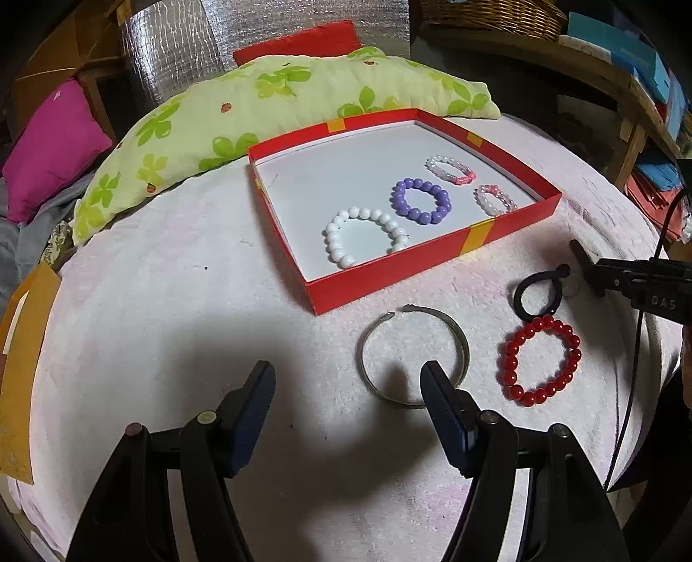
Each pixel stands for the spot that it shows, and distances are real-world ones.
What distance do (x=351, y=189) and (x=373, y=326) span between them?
5.79 inches

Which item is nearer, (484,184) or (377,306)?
(377,306)

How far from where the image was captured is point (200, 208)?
27.1 centimetres

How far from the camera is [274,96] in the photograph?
31.5cm

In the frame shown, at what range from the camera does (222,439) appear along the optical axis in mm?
67

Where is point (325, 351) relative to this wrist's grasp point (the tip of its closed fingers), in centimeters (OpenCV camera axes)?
(-1.2, -0.3, 2.4)

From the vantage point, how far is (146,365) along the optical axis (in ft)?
0.51

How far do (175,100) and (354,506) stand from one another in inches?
23.58

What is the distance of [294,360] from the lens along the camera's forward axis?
6.00 inches

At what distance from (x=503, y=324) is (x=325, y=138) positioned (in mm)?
320

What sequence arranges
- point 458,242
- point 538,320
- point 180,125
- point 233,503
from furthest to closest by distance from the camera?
point 180,125 → point 458,242 → point 538,320 → point 233,503

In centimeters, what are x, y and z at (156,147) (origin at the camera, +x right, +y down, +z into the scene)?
(-29.9, -23.6, 29.0)

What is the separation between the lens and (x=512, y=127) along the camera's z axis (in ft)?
1.29

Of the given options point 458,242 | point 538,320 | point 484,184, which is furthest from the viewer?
point 484,184

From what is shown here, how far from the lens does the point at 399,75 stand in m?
0.33

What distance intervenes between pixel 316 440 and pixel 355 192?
0.680 ft

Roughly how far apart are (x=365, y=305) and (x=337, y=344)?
31 millimetres

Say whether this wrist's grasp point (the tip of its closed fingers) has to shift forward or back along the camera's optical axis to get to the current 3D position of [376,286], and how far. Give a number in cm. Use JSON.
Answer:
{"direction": "forward", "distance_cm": 3.7}

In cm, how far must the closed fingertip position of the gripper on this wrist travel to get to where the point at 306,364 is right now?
3.1

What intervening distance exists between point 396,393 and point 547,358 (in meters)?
0.10

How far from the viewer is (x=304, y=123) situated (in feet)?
1.11

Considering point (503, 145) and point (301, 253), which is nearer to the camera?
point (301, 253)

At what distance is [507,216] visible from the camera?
0.17m

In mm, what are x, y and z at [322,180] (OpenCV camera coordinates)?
(-24, -120, 255)

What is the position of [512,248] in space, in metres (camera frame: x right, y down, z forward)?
(0.137, -0.039, 0.184)

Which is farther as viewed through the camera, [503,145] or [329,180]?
[503,145]

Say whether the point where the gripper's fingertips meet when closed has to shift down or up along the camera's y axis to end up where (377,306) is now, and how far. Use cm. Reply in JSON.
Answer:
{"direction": "up", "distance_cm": 2.9}
